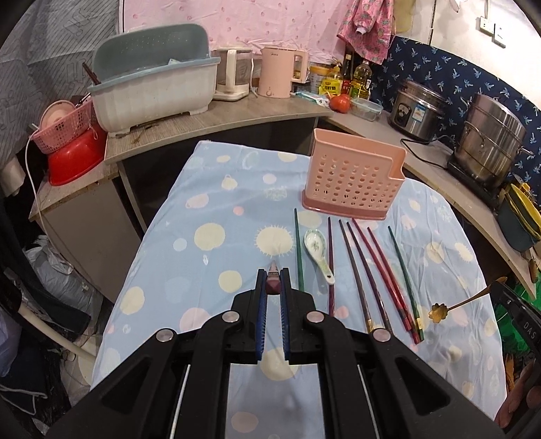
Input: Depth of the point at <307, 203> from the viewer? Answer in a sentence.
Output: I'd estimate 42.3 cm.
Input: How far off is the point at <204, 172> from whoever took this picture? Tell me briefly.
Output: Close to 45.7 cm.
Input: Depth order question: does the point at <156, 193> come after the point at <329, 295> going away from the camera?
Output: Yes.
